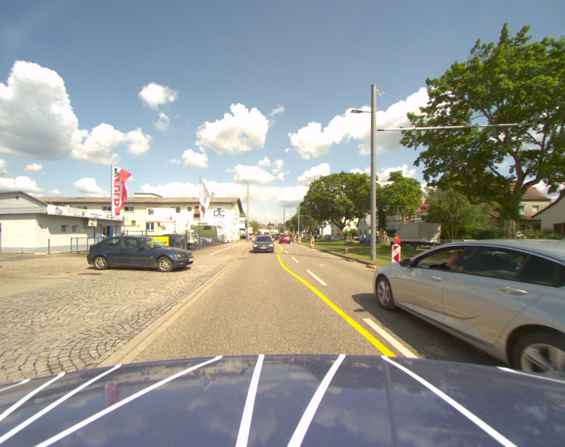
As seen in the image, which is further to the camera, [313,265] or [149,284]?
[313,265]

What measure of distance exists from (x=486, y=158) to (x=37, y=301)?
960 inches

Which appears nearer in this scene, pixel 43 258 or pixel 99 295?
pixel 99 295

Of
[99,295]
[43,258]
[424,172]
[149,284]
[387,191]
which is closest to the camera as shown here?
[99,295]

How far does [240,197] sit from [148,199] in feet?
58.3

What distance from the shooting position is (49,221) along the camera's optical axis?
15.6m

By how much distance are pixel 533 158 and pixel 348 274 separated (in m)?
19.9

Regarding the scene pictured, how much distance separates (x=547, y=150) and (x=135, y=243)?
22463mm

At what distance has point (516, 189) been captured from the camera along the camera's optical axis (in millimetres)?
16522

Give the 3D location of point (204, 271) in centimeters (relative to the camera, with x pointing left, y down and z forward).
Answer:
(350, 216, 1026)

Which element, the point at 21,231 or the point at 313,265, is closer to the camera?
the point at 313,265

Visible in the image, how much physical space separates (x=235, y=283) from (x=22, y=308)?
531cm

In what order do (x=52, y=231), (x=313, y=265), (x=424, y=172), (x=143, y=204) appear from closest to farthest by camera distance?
(x=313, y=265) < (x=52, y=231) < (x=424, y=172) < (x=143, y=204)

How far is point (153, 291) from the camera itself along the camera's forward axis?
6465 mm

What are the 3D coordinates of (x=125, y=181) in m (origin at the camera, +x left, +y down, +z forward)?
(10.20, -2.70, 14.80)

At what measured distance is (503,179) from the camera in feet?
57.6

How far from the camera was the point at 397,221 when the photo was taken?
2118 inches

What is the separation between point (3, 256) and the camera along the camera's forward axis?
44.0 feet

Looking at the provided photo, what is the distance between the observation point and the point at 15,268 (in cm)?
1006

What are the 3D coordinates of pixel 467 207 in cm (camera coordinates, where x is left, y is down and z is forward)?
(-2142, -174, 3019)

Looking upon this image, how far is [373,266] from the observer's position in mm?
12380

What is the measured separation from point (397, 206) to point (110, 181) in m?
28.2

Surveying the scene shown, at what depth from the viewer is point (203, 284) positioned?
762 cm
